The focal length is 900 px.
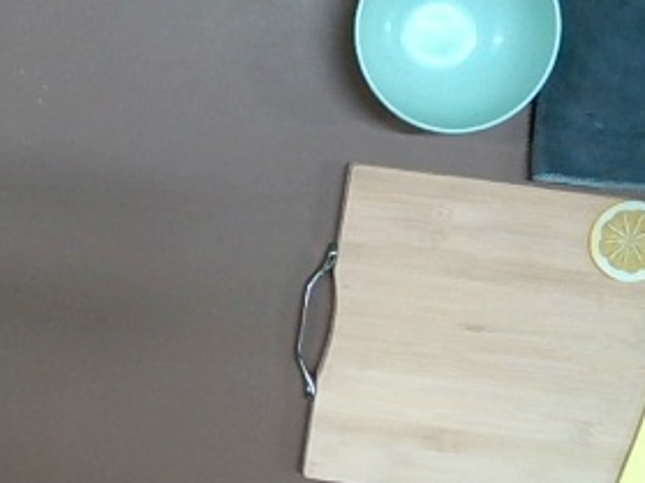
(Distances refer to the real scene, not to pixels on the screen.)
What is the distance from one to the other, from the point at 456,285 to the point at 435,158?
92 mm

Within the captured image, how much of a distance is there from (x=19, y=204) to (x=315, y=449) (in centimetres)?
28.0

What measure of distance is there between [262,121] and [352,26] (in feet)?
0.30

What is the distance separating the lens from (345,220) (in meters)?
0.64

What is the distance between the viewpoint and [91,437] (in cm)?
66.1

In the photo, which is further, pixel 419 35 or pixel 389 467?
pixel 389 467

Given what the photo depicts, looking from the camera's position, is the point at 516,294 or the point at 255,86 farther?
the point at 516,294

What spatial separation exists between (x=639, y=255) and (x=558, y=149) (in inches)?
3.74

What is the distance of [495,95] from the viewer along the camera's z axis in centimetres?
61.3

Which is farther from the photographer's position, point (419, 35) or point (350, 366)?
point (350, 366)

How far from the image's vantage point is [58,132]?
0.61m

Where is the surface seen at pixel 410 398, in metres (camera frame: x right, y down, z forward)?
(0.061, 0.113, 0.672)

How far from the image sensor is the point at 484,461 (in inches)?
27.06

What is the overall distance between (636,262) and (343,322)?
0.21 metres

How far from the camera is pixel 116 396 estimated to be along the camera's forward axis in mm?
657

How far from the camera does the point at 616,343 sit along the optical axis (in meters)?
0.68

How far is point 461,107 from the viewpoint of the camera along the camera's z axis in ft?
2.02

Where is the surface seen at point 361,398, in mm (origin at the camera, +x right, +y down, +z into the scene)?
(26, 113, 668)

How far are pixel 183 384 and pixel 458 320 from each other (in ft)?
0.67

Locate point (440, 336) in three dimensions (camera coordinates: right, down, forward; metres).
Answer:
(0.082, 0.067, 0.666)

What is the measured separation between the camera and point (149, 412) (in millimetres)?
662
